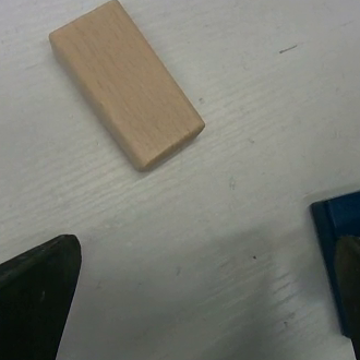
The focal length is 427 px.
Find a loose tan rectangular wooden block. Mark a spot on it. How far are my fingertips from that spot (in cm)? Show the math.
Where the fingertips would meet: at (202, 267), depth ≈ 14.8 cm
Loose tan rectangular wooden block: at (127, 85), depth ≈ 15.6 cm
Ahead = object depth − fingertip depth = 15.6 − 14.8 = 0.8 cm
Right of the fingertips ≈ -2.8 cm
Down from the fingertips ≈ -6.5 cm
Total distance = √(ahead² + right² + down²) = √(0.8² + (-2.8)² + (-6.5)²) = 7.1 cm
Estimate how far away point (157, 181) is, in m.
0.17
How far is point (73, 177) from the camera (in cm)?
16.6
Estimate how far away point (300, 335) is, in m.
0.18
